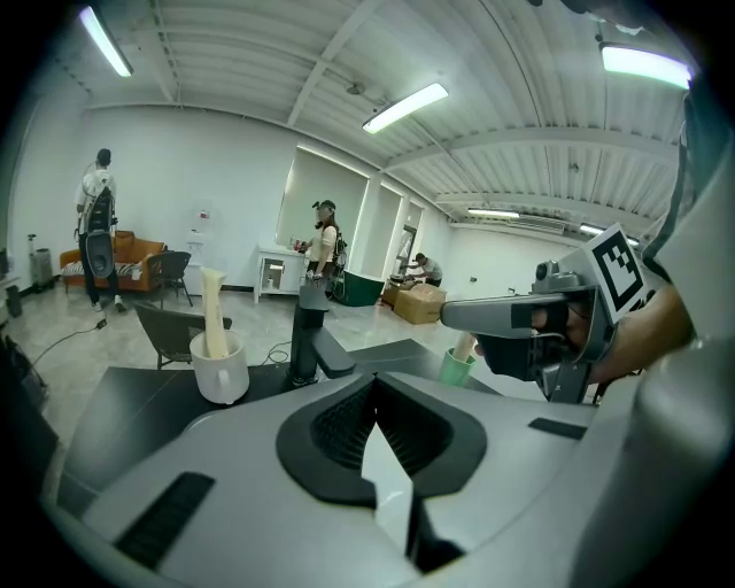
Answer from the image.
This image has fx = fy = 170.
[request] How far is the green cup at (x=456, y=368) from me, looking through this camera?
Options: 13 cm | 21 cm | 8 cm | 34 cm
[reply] 34 cm
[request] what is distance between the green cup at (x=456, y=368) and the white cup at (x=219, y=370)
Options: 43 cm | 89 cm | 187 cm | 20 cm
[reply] 43 cm
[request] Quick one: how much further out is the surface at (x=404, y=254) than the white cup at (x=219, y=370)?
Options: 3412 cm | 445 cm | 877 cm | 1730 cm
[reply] 445 cm
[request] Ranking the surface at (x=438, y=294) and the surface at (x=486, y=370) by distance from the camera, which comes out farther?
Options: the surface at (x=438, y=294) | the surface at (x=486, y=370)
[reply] the surface at (x=438, y=294)
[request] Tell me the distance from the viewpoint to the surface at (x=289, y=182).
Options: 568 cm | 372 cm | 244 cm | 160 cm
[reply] 244 cm
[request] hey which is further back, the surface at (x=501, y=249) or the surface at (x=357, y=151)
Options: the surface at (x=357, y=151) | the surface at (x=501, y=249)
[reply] the surface at (x=501, y=249)
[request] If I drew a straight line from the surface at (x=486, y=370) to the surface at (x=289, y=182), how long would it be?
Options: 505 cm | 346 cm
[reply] 346 cm
